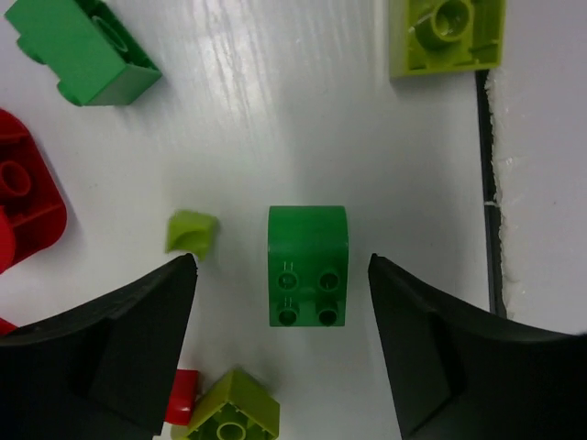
Someone behind the camera is looking at the green brick at pixel (307, 265). Which way should they turn their head to see the yellow-green brick at pixel (447, 33), left or right?
Answer: right
If you nudge a selection box from the green brick at pixel (307, 265) to the yellow-green brick at pixel (447, 33) on this image using arrow keys, do you press left or right?
Answer: right
Treating the image as a 2D array with row 0 at the bottom, is the green brick at pixel (307, 265) in a higher-numbered row than the yellow-green brick at pixel (447, 33)?
Answer: no
